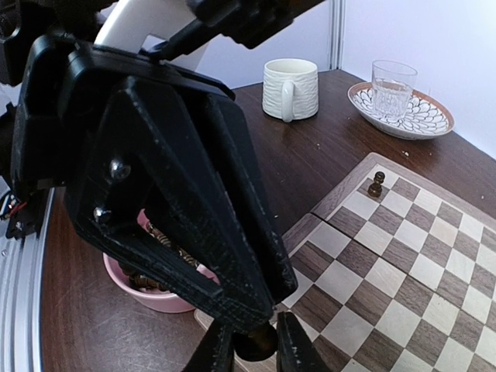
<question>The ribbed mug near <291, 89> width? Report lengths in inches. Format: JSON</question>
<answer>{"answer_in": 3.6}</answer>
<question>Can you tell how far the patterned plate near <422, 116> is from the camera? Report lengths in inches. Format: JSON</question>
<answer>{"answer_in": 16.7}</answer>
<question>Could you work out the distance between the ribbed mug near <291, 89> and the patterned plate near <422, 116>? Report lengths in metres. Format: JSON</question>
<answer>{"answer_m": 0.275}</answer>
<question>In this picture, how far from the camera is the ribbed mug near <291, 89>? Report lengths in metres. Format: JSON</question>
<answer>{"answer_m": 0.378}</answer>
